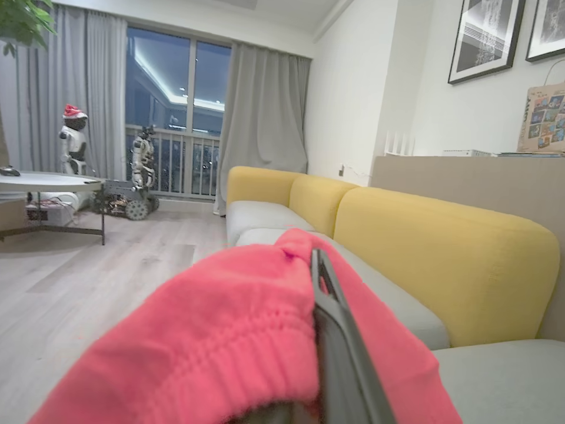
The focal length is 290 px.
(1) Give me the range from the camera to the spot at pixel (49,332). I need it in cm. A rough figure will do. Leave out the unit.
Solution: 120
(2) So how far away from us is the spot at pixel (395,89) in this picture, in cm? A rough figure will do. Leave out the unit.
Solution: 203
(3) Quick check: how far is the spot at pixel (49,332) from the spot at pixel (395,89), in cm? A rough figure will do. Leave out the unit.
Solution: 233
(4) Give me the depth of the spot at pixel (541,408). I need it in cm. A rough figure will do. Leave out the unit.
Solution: 50
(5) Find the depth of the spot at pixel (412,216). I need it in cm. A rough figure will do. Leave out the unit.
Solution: 114
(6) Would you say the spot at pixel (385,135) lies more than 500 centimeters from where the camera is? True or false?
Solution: false
